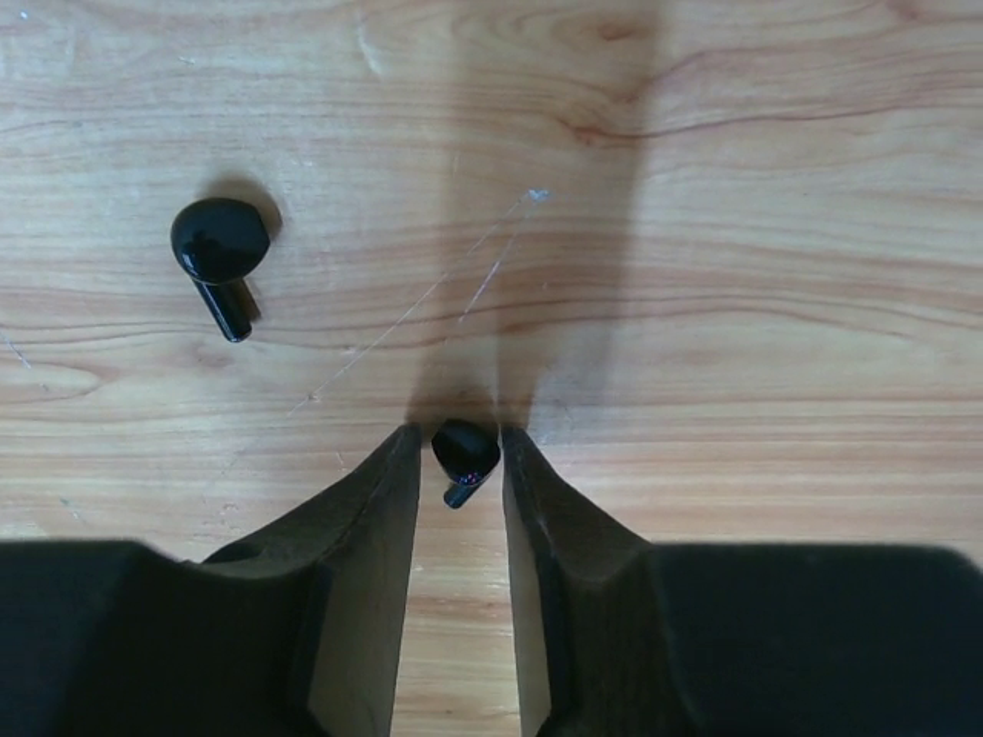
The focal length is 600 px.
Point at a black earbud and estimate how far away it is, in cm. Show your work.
Pixel: (220, 238)
Endpoints: (196, 285), (269, 239)
Size in pixels = √((269 - 196)² + (285 - 239)²) = 86 px
Physical size ≈ 1.7 cm
Depth = focal length × physical size / size in pixels = 600 × 1.7 / 86 = 11.9 cm
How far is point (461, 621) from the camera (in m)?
0.217
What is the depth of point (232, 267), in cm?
11.1
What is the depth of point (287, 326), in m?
0.130
